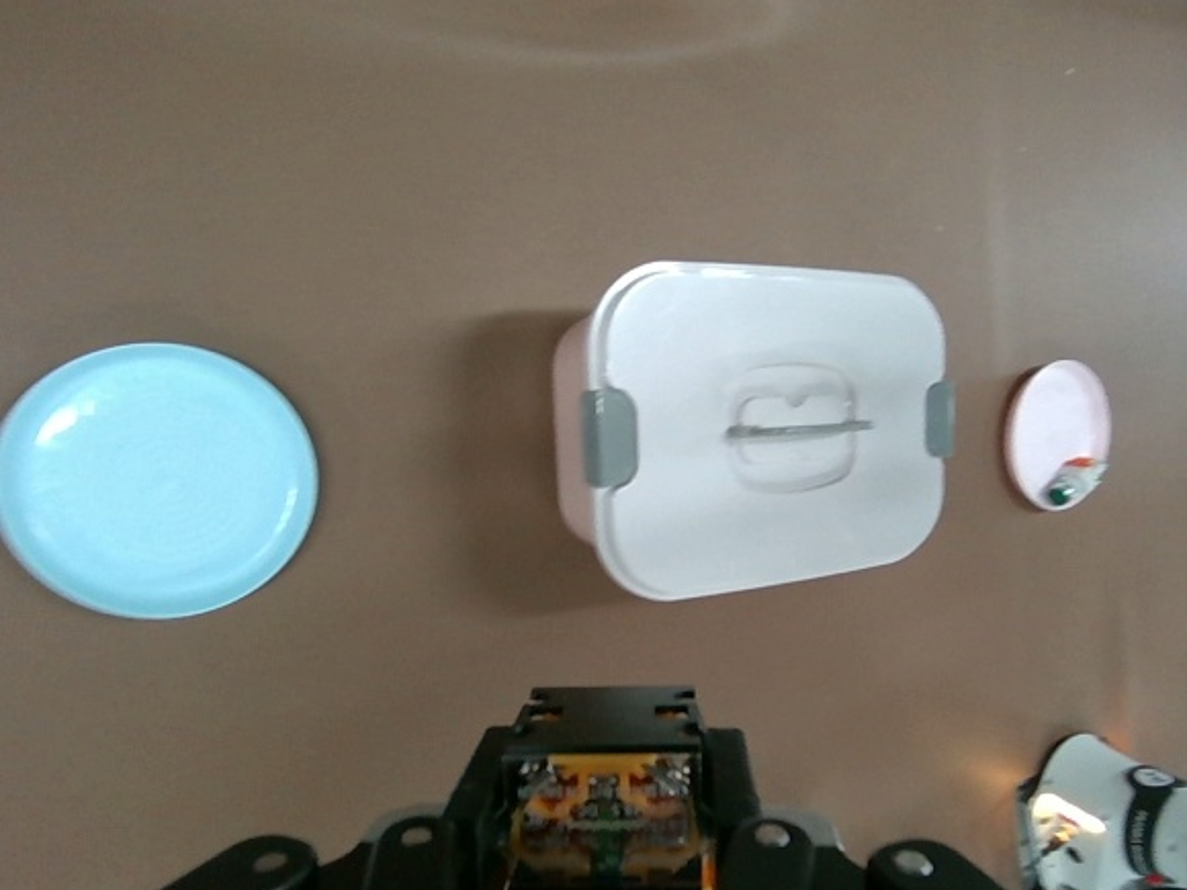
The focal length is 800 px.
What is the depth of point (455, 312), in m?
0.627
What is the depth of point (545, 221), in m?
0.655
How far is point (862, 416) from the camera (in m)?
0.636
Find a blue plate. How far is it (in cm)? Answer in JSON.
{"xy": [160, 471], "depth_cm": 53.9}
